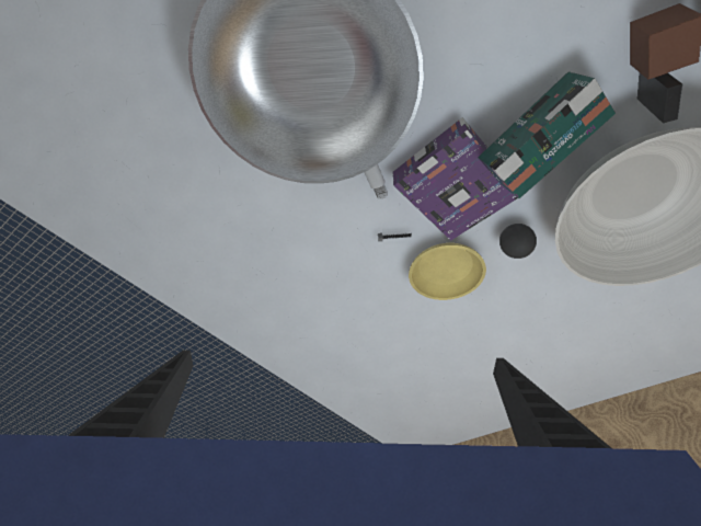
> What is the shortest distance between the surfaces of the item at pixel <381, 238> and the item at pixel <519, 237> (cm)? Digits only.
10
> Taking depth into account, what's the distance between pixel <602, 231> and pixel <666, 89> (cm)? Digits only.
18
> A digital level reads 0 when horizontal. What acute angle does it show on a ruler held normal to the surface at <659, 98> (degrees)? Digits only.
0
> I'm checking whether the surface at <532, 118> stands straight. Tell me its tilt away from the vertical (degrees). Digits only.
0
